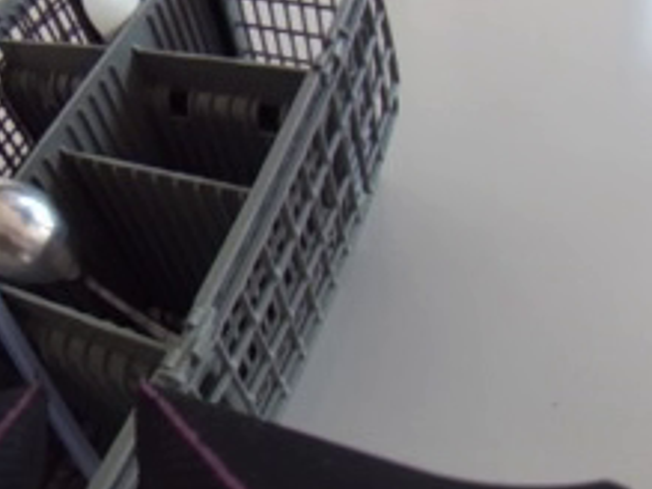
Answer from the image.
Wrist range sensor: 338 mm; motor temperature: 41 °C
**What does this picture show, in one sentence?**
A grey plastic cutlery basket with a metal spoon and a few other items in it stands on a pale, plain surface, with dark gripper parts along the bottom edge.

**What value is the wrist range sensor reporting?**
The wrist range sensor is reporting 338 mm.

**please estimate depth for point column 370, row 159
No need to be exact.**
256 millimeters

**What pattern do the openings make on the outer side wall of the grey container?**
They form a grid, like a lattice.

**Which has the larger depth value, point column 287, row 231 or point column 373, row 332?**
Point column 373, row 332

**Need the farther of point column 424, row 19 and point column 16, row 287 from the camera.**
Point column 424, row 19

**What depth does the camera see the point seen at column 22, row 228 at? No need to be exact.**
177 millimeters

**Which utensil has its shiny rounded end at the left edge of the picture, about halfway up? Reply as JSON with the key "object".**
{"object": "spoon"}

